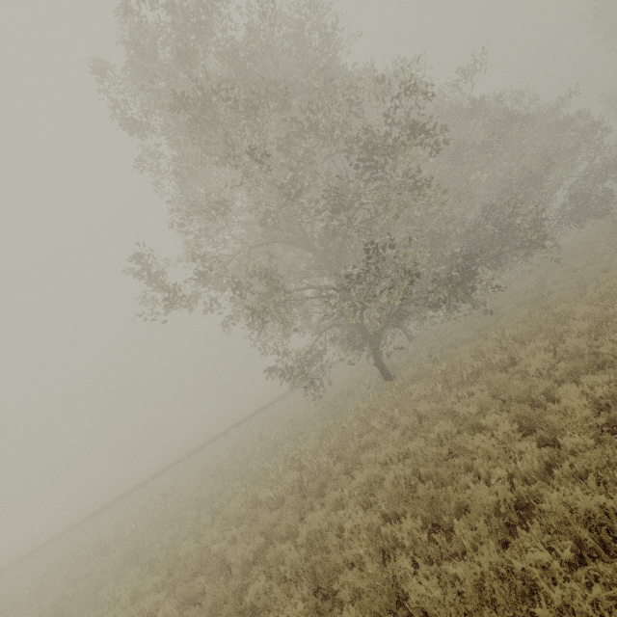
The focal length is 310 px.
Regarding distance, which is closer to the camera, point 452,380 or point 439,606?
point 439,606

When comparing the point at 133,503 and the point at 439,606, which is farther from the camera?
the point at 133,503

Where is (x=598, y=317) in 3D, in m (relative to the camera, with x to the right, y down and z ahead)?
(8.25, 0.26, 8.79)

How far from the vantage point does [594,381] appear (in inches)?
248

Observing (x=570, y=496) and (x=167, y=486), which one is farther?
(x=167, y=486)

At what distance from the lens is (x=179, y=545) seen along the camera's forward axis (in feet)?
33.8

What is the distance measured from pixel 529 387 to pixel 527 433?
1.99 m

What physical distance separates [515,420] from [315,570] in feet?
17.0

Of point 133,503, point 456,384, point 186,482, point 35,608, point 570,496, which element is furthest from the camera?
point 133,503

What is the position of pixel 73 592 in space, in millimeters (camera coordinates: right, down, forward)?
(-8561, 10354, 11250)

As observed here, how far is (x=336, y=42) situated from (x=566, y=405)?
46.3ft

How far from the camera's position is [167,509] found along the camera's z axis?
48.0 ft

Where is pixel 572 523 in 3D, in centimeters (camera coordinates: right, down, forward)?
(327, 266, 382)

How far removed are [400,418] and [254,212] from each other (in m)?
8.79

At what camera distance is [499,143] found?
16.4 metres

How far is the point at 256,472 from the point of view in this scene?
42.1 ft

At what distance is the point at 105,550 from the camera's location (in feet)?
43.0

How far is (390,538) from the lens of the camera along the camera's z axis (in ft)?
17.9

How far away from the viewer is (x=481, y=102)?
16469 mm

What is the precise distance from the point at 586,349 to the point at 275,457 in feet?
35.6

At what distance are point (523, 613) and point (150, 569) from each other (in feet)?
36.8

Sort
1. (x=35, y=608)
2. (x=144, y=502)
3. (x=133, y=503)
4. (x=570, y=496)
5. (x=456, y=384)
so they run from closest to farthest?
(x=570, y=496)
(x=456, y=384)
(x=35, y=608)
(x=144, y=502)
(x=133, y=503)
